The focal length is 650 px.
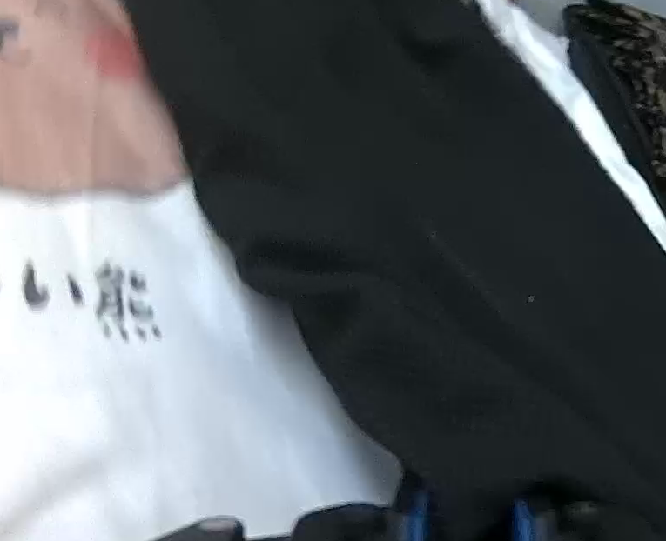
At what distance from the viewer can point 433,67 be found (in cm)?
34.3

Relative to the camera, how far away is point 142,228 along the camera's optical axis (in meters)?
0.21

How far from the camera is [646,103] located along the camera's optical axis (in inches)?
18.33

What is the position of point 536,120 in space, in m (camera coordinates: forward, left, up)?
(0.353, -0.115, 0.089)

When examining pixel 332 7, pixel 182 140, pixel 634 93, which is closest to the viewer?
pixel 182 140

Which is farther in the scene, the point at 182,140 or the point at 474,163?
the point at 474,163

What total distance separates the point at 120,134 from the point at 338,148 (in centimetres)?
8.8

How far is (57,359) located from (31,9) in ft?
0.52

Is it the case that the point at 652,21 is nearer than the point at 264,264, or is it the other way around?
the point at 264,264

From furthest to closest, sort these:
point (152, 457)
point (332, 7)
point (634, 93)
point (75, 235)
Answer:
1. point (634, 93)
2. point (332, 7)
3. point (75, 235)
4. point (152, 457)

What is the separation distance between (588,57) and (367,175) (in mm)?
369

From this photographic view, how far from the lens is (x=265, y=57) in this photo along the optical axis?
263 millimetres

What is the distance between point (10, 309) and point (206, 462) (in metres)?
0.07

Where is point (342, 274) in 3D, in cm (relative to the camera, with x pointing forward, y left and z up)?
(20.5, -0.3, -0.1)

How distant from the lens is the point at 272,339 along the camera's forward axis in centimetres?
21.5

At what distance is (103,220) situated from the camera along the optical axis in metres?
0.21

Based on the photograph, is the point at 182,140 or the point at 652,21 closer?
the point at 182,140

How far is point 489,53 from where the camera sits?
1.168 ft

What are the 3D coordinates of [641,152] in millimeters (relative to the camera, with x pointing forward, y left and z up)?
(459, -238, 98)

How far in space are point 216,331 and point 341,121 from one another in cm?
11.4

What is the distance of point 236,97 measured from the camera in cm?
23.5

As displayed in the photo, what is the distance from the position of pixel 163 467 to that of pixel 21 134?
4.93 inches

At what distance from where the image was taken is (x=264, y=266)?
209 mm
